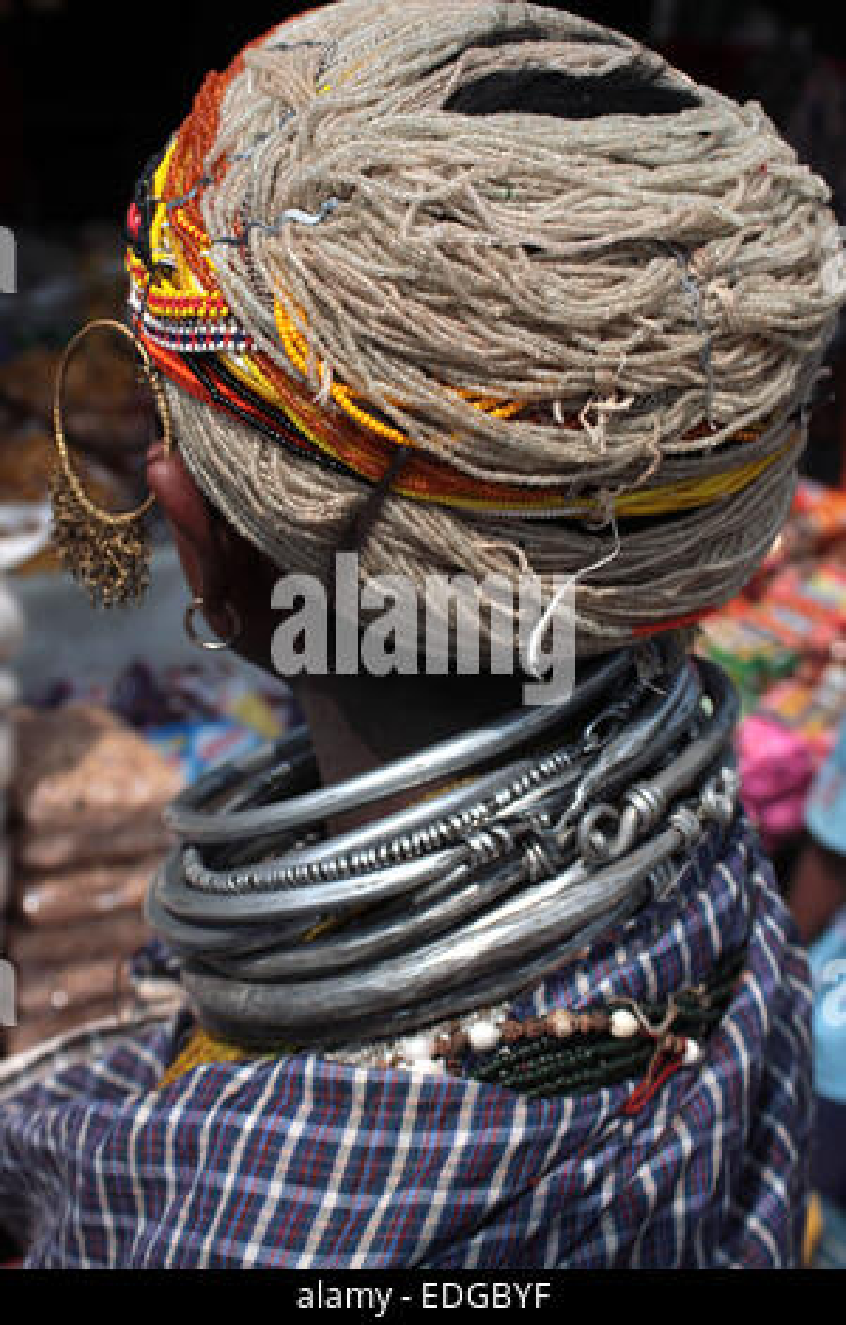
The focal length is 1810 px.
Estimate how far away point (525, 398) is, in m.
0.40
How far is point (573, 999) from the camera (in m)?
0.46
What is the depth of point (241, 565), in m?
0.46
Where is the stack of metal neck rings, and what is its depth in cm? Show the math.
Pixel: (441, 858)
Edges: (181, 959), (728, 745)
Span in pixels = √((728 − 181)² + (959 − 745)²) = 587 px
Real span ≈ 14.8 cm
Depth = focal length × real span / span in pixels = 1810 × 14.8 / 587 = 45.6 cm
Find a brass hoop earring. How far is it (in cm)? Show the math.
Pixel: (83, 520)
Edges: (100, 319), (102, 604)
Span in pixels = √((102 − 100)² + (604 − 319)²) = 285 px
Real span ≈ 7.5 cm
Depth = focal length × real span / span in pixels = 1810 × 7.5 / 285 = 47.6 cm
